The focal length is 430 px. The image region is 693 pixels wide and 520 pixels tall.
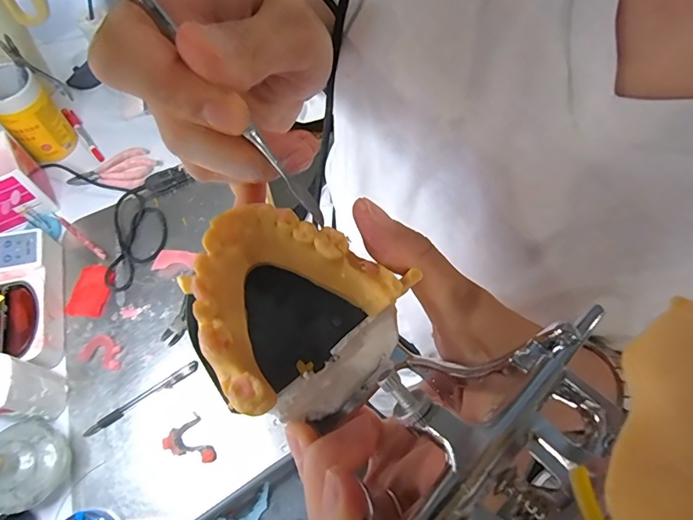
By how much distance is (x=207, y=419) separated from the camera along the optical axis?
1.754ft

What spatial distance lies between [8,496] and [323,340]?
0.500 metres

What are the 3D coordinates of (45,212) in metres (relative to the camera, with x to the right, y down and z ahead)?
(-0.466, -0.074, 0.625)

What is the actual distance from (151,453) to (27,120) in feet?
1.676

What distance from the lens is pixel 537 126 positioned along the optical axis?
0.198 meters

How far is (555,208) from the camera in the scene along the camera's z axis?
0.663 feet

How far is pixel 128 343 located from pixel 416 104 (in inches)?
20.27

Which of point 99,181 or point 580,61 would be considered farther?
point 99,181

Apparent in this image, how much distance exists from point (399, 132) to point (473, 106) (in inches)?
1.88

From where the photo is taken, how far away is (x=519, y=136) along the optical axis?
205 mm

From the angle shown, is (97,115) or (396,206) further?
(97,115)

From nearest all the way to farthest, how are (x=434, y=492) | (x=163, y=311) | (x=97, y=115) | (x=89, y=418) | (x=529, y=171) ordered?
(x=434, y=492) < (x=529, y=171) < (x=89, y=418) < (x=163, y=311) < (x=97, y=115)

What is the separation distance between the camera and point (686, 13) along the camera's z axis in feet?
0.504

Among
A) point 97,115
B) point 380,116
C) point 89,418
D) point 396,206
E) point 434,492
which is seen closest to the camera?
point 434,492

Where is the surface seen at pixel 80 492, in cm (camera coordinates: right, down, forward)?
(-31.6, 27.5, 48.2)

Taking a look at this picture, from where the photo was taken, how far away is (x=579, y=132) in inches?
7.40

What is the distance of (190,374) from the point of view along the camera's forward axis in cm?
55.5

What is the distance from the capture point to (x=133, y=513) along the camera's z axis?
487mm

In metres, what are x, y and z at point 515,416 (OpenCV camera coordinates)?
(0.043, 0.040, 0.114)

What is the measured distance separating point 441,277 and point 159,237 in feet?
1.901

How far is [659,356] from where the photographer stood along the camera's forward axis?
0.070 m

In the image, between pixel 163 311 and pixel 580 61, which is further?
pixel 163 311

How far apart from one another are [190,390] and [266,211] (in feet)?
1.554
